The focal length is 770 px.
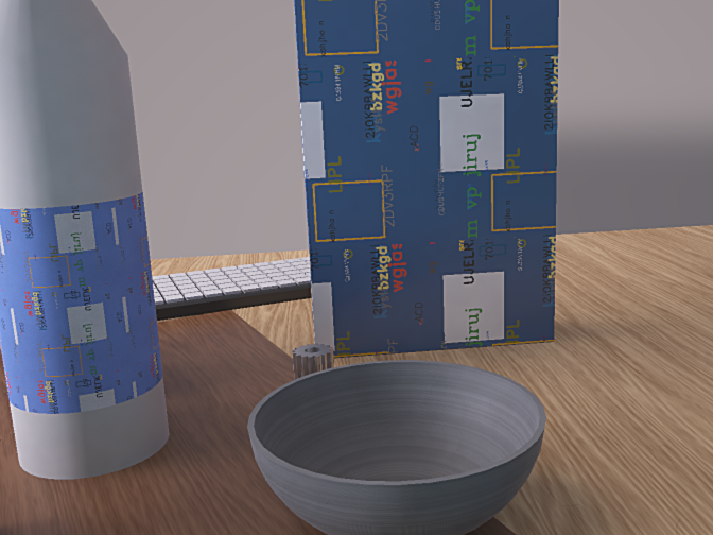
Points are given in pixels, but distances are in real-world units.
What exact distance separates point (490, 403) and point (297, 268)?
0.472m

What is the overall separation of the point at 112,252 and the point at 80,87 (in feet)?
0.291

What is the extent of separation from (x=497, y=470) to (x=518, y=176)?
0.325m

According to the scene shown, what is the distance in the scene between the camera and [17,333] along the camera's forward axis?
428 millimetres

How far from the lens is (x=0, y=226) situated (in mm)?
415

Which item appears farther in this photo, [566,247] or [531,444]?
[566,247]

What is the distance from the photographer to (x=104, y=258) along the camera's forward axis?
42.6 centimetres

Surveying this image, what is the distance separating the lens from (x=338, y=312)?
611 mm

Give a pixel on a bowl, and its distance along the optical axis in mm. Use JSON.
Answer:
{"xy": [398, 444], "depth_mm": 436}

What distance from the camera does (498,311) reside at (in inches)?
24.49

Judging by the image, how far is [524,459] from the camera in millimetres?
333

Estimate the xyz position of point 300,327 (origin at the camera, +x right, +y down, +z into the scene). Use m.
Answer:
(-0.051, 0.055, 0.704)

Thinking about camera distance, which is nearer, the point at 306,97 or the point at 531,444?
the point at 531,444

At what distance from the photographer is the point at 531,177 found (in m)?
0.600

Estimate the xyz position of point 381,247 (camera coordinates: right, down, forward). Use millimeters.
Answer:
(20, -15, 602)

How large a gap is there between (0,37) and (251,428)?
232 millimetres

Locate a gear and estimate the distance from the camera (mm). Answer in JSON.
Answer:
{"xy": [312, 359], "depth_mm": 559}

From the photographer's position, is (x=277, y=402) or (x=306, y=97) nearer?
(x=277, y=402)

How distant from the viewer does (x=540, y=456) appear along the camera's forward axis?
1.447 ft
